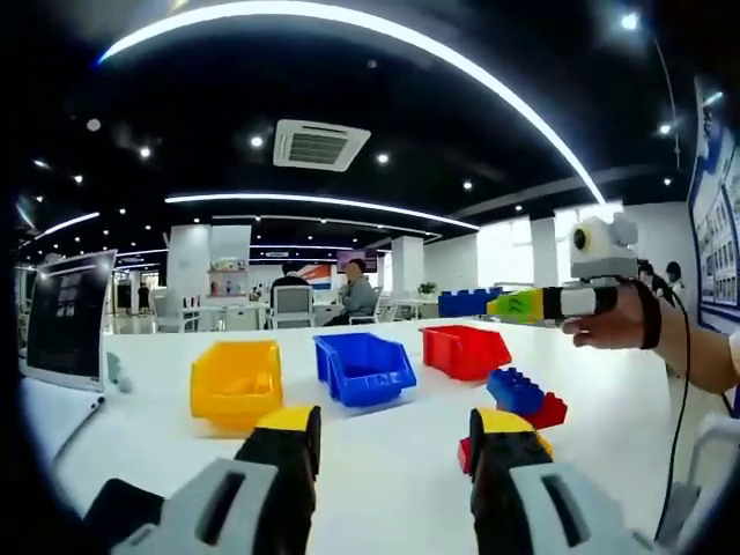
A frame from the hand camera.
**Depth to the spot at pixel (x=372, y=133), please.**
2.365 m from the camera.

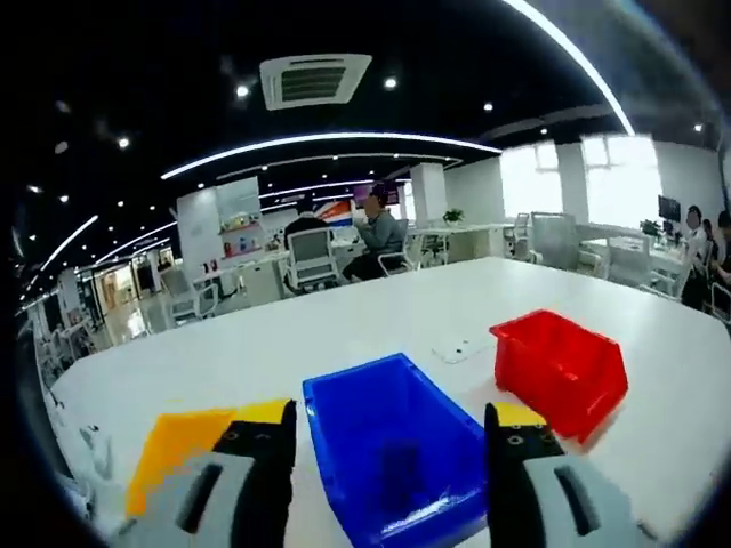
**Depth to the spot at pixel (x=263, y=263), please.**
2.637 m from the camera.

